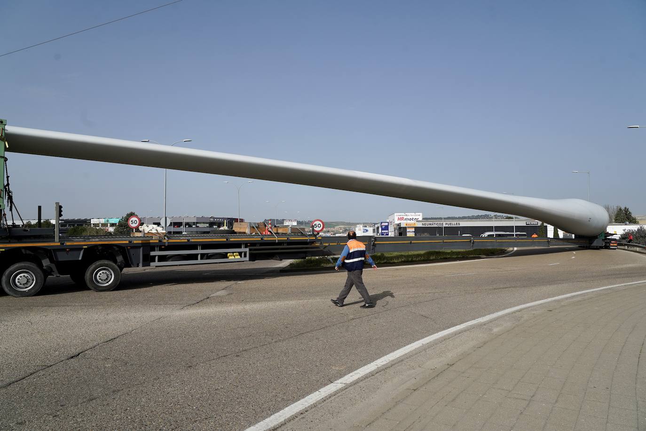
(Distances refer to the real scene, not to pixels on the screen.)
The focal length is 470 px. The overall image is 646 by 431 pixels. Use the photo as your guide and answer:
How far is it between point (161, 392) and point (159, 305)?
5.77 meters

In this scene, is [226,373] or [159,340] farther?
[159,340]

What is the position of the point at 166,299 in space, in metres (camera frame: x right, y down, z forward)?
(-3.74, 2.00, 11.10)

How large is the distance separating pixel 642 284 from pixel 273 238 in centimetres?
1144

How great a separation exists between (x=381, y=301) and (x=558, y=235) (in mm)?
57616

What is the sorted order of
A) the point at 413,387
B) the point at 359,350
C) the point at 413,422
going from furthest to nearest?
the point at 359,350, the point at 413,387, the point at 413,422

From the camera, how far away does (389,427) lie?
3934 millimetres

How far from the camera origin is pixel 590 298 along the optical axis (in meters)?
11.0

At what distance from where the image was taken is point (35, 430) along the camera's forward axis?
397 cm

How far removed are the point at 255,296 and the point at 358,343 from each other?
5.11 m

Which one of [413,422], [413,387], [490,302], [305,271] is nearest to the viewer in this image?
[413,422]

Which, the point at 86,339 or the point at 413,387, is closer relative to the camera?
the point at 413,387

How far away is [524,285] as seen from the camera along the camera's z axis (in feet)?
44.5

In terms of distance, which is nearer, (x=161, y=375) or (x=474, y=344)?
(x=161, y=375)

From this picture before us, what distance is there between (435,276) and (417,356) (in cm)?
1023

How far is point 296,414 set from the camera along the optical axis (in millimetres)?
4246

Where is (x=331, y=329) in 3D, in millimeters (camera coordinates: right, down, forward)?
(147, 1925, 7895)

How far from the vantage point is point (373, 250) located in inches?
798

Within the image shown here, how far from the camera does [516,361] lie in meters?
5.73

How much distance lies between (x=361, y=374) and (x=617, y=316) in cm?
593

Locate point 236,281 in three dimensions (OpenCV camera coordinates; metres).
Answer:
(-2.76, 2.09, 14.82)

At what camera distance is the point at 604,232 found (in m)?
34.2

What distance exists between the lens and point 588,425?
3.88m
